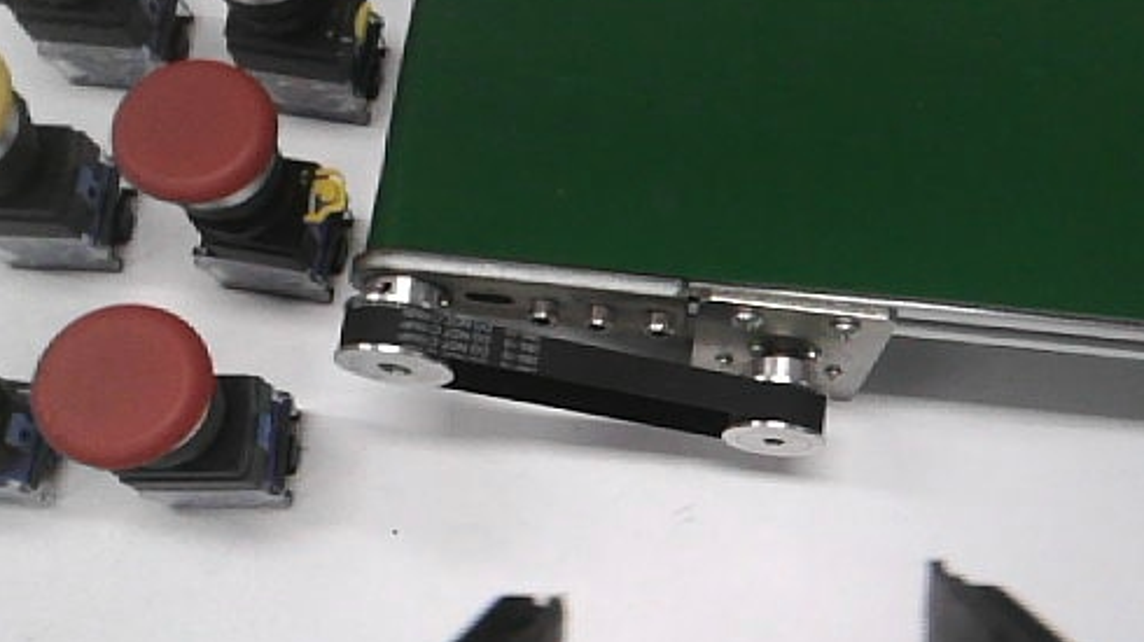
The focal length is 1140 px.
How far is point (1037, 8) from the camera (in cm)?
30.0
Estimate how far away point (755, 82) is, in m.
0.290
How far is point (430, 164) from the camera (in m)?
0.278
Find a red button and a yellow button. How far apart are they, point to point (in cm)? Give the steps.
Red button: pixel (124, 381), depth ≈ 25.4 cm
Yellow button: pixel (1, 66), depth ≈ 27.5 cm
Gap across the image ≈ 8.6 cm
Depth gap = 27.5 - 25.4 = 2.1 cm
Total distance = √(gap across the image² + depth gap²) = √(8.6² + 2.1²) = 8.9 cm
